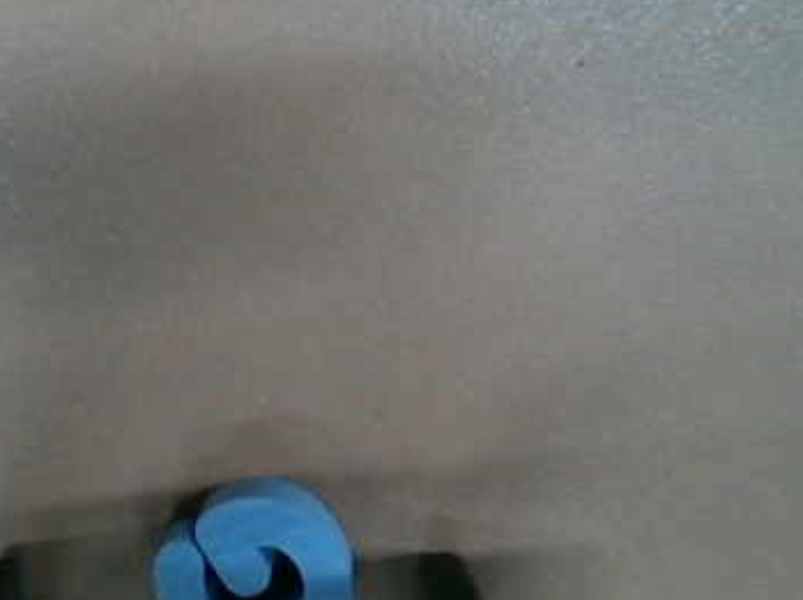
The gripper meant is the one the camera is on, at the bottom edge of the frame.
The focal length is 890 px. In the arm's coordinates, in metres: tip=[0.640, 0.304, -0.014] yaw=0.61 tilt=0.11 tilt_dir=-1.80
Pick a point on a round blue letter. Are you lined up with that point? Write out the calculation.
Round blue letter: at (251, 573)
Spot straight below the gripper: (218, 589)
Offset right in the image ≈ 0.009 m
Offset up in the image ≈ 0.013 m
Image right, in the arm's axes = (cos(yaw), sin(yaw)) = (cos(0.61), sin(0.61)) = (0.820, 0.573)
Image up, in the arm's axes = (-sin(yaw), cos(yaw)) = (-0.573, 0.820)
Move = offset right × image right + offset up × image up = 0.009 × (0.820, 0.573) + 0.013 × (-0.573, 0.820) = (0.000, 0.016) m
New position = tip + move = (0.640, 0.304) + (0.000, 0.016) = (0.640, 0.320) m
Distance to move = √(0.000² + 0.016²) = 0.016 m
Lined up (within 0.02 m)? 0.016 < 0.02, so yes
